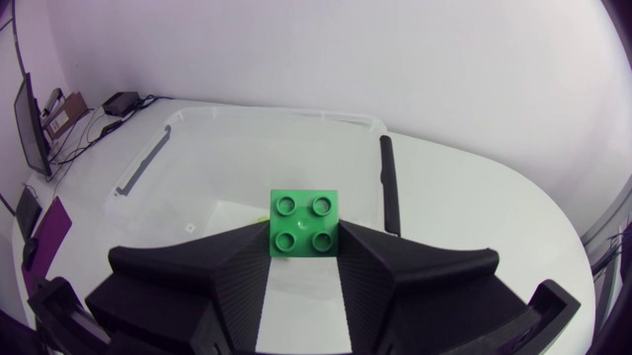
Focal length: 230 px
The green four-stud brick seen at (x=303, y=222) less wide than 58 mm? yes
